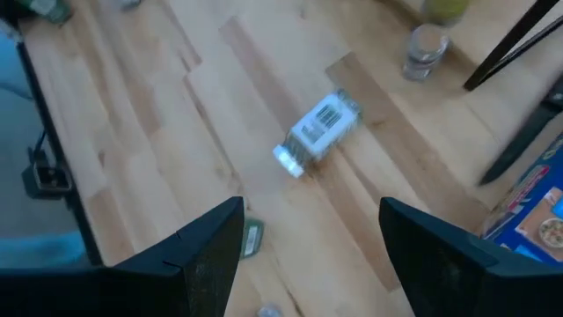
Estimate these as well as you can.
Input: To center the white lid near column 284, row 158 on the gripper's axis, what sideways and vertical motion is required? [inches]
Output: 0.5 in left; 2.2 in down
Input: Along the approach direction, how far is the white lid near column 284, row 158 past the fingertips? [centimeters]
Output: 20.4 cm
